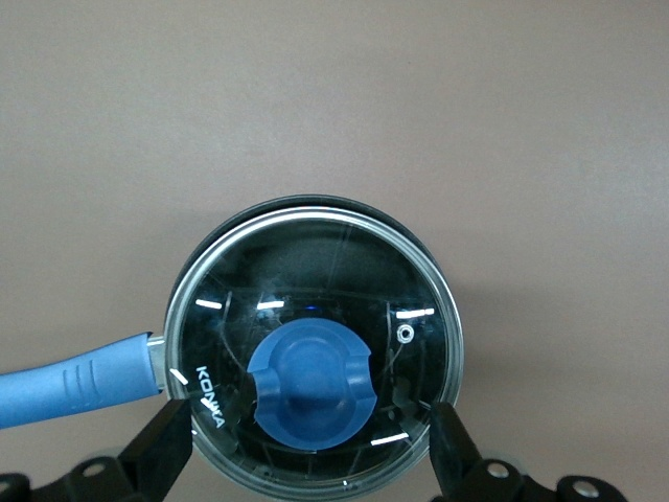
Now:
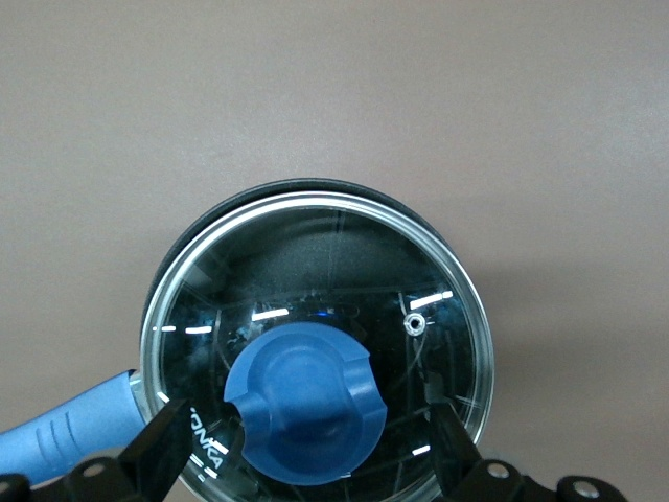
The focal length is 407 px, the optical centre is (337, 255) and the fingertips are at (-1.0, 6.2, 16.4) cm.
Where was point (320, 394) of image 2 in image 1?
[323, 378]
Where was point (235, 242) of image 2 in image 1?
[255, 237]
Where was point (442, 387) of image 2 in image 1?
[408, 392]
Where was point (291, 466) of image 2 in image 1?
[291, 432]
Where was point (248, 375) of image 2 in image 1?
[270, 354]
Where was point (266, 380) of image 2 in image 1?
[282, 360]
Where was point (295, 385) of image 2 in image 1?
[304, 368]
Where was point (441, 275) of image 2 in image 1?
[430, 295]
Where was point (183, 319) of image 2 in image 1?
[204, 297]
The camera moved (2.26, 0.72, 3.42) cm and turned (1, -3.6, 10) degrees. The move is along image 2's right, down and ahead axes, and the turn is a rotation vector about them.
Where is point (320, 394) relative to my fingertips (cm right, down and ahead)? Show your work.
Same point in image 1: (323, 378)
Lens distortion: small
Corrected for the turn = (323, 378) rotated by (-1, 3.6, -10) degrees = (371, 384)
Disparity in x = 371 - 320 = 51 px
Pixels from centre = 371 - 337 = 34 px
Depth = (focal length · move right - pixels from centre · move ahead) / disparity = (407 · 2.26 - 34 · 3.42) / 51 = (919.82 - 116.28) / 51 = 803.54 / 51 = 15.8 cm
Right of the camera = (x - centre x) · depth / focal length = (320 - 337) · 15.8 / 407 = -0.7 cm
Down from the camera = (y - centre y) · depth / focal length = (394 - 255) · 15.8 / 407 = 5.4 cm
From the fingertips = (right, down, depth) - fingertips = (-0.7, 5.4, 15.8) - (-1.0, 6.2, 16.4) = (0.3, -0.8, -0.6) cm
Between the fingers? yes
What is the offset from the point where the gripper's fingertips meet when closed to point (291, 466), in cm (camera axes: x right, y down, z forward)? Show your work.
Same point in image 1: (291, 432)
Lens distortion: small
Corrected for the turn = (291, 432) rotated by (-1, 3.6, -10) degrees = (349, 443)
Disparity in x = 349 - 291 = 58 px
Pixels from centre = 349 - 337 = 12 px
Depth = (focal length · move right - pixels from centre · move ahead) / disparity = (407 · 2.26 - 12 · 3.42) / 58 = (919.82 - 41.04) / 58 = 878.78 / 58 = 15.2 cm
Right of the camera = (x - centre x) · depth / focal length = (291 - 337) · 15.2 / 407 = -1.7 cm
Down from the camera = (y - centre y) · depth / focal length = (466 - 255) · 15.2 / 407 = 7.9 cm
From the fingertips = (right, down, depth) - fingertips = (-1.7, 7.9, 15.2) - (-1.0, 6.2, 16.4) = (-0.7, 1.7, -1.2) cm
Between the fingers? maybe
